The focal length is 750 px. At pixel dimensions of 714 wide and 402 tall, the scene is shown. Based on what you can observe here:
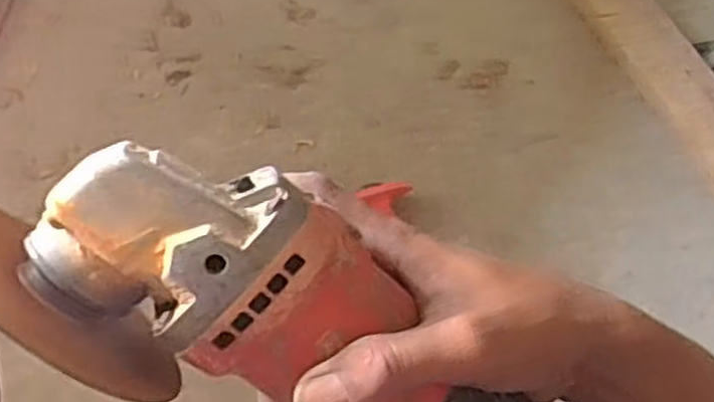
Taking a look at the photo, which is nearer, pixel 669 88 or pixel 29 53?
pixel 669 88

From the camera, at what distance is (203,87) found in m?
0.822

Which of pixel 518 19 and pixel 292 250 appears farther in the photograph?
pixel 518 19

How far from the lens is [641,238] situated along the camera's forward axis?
0.658 m

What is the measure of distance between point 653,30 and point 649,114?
88 millimetres

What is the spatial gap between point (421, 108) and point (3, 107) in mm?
445

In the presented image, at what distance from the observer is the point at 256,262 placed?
0.254 m

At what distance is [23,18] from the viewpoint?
889mm

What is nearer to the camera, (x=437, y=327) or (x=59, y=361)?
(x=59, y=361)

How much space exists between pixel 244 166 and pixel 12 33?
32.0 centimetres

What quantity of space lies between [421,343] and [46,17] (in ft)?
2.517

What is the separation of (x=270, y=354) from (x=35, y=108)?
0.690 metres

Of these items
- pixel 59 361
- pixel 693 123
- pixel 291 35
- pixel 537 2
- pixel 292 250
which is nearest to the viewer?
pixel 59 361

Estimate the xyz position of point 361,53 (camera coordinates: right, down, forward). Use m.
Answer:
(0.007, -0.155, 0.789)

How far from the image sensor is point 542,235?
0.690 metres

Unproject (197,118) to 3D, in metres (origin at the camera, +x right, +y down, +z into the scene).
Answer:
(-0.159, -0.087, 0.807)

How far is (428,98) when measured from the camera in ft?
2.467

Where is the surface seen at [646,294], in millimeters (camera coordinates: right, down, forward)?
(262, 86, 654)

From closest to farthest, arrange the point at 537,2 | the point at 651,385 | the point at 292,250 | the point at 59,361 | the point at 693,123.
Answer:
the point at 59,361
the point at 292,250
the point at 651,385
the point at 693,123
the point at 537,2

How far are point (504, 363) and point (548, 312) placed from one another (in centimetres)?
2.6

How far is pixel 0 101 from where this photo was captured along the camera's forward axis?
86.4cm

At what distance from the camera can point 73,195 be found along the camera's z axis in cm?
25.1

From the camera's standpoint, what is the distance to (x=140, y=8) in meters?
0.864
